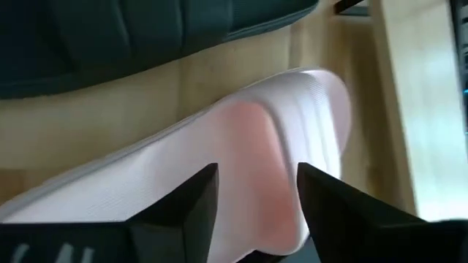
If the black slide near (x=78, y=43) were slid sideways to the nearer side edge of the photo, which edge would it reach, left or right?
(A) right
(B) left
B
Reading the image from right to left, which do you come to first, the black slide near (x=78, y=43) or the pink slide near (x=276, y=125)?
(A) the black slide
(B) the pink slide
B
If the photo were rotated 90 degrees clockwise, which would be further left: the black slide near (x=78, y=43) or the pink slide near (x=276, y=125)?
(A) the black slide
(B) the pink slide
B
